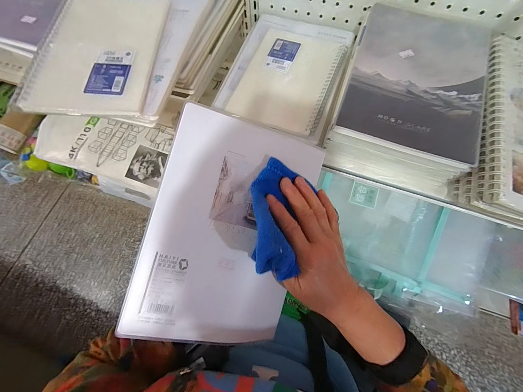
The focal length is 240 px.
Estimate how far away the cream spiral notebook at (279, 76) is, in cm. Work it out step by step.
Endpoints: (304, 35), (268, 126)
Actual size ~ 16.9 cm
Size in pixels = sqrt((304 - 268)**2 + (126 - 35)**2) = 98 px
Distance from the camera = focal length * actual size / size in pixels = 240 * 16.9 / 98 = 41.4 cm
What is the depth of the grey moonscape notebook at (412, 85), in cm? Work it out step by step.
Endpoints: (347, 78), (483, 107)
Actual size ~ 20.5 cm
Size in pixels = sqrt((483 - 347)**2 + (107 - 78)**2) = 139 px
Distance from the camera = focal length * actual size / size in pixels = 240 * 20.5 / 139 = 35.4 cm
